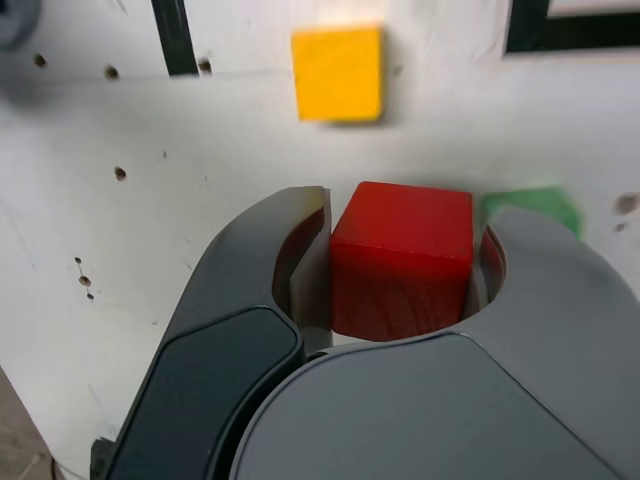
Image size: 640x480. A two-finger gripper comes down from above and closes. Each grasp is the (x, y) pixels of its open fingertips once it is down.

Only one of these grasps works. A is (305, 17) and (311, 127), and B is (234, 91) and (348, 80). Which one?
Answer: A

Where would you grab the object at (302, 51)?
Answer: [[283, 74], [407, 70]]

